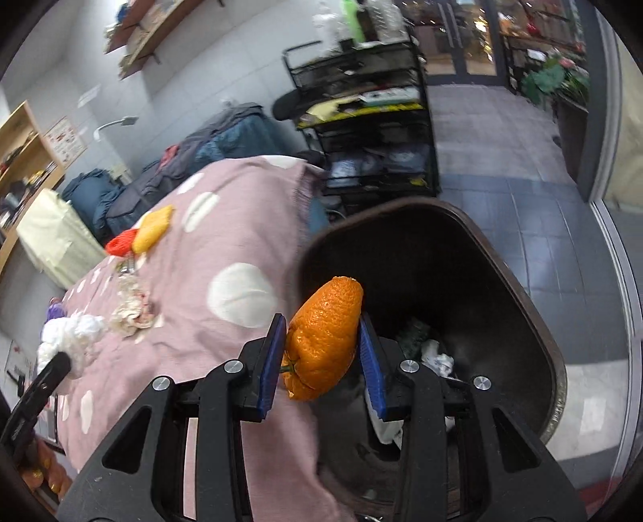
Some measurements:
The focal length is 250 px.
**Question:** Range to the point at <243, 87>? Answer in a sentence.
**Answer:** The point at <243, 87> sits 105.9 centimeters from the camera.

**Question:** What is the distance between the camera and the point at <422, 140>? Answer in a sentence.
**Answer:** In this image, the depth of the point at <422, 140> is roughly 59.9 centimeters.

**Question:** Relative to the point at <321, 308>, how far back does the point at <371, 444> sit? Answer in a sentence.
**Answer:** The depth of the point at <371, 444> minus the depth of the point at <321, 308> comes out to 21.6 centimeters.

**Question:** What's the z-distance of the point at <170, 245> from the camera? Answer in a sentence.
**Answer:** The scene depth at the point at <170, 245> is 34.2 centimeters.

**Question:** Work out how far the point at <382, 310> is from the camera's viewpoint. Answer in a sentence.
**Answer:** The range from the camera to the point at <382, 310> is 41.2 centimeters.

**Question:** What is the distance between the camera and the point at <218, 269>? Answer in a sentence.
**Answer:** The camera sees the point at <218, 269> at a depth of 22.8 centimeters.

